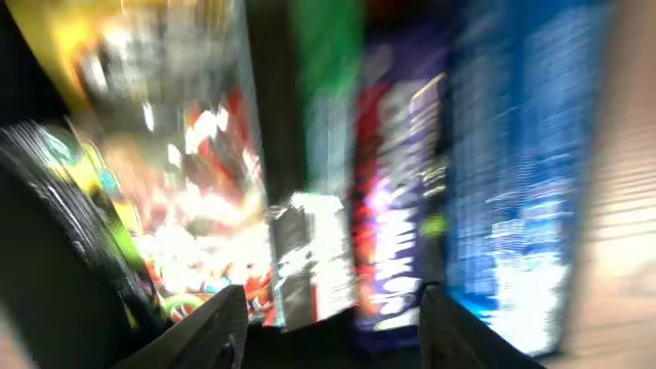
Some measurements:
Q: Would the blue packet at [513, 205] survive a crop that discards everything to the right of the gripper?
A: No.
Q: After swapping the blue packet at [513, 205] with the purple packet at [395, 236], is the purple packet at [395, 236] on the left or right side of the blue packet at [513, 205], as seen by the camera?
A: Right.
